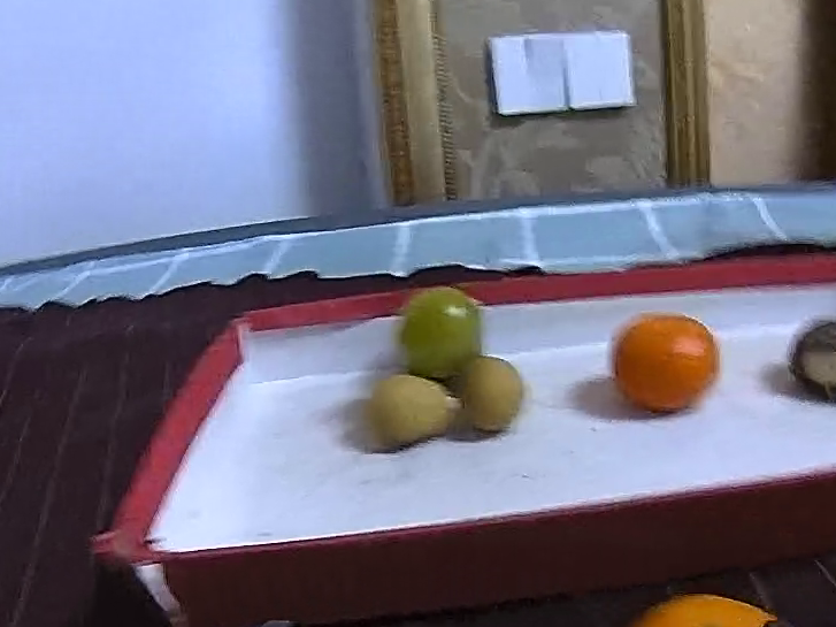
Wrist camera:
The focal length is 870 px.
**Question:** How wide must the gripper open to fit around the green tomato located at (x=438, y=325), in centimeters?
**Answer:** 3.1 cm

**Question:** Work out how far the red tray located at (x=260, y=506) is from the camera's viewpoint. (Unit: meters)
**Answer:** 0.287 m

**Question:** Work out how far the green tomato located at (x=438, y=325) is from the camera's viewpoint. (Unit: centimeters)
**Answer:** 31.4 cm

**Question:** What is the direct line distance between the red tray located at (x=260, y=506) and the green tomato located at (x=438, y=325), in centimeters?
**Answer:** 9.2 cm

